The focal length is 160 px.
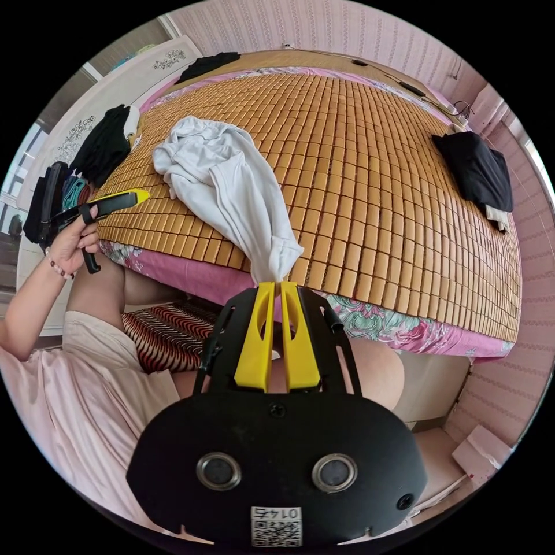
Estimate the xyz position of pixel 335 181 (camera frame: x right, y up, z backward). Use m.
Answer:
(0.096, 0.168, -0.230)

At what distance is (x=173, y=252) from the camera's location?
0.827ft

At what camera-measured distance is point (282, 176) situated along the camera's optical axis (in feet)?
0.80

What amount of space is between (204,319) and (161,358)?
0.17m

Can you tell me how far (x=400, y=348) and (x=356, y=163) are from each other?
349 mm

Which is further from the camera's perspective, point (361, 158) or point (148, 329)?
point (148, 329)

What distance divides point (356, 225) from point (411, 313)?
0.16m

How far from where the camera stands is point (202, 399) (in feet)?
0.15

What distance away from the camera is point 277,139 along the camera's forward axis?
25.7 cm

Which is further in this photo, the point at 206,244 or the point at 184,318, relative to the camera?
the point at 184,318

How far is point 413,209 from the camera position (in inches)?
8.31

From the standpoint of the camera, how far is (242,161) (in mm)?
233

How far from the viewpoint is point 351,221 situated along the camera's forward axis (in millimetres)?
225

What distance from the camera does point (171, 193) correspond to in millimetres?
258

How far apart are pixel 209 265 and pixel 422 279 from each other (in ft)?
1.15

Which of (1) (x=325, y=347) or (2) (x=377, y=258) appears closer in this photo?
(1) (x=325, y=347)

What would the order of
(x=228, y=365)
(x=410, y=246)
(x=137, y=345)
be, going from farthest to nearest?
(x=137, y=345) > (x=410, y=246) > (x=228, y=365)

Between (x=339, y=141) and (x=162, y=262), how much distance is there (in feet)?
1.38

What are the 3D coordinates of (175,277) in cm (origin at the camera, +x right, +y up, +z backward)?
(-19.0, 0.8, -26.8)

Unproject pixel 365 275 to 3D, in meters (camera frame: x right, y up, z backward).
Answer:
(0.128, 0.010, -0.214)

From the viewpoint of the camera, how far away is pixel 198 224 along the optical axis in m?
0.25

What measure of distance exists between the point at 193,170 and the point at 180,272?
19.1cm

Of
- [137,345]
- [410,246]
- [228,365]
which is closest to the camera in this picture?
[228,365]
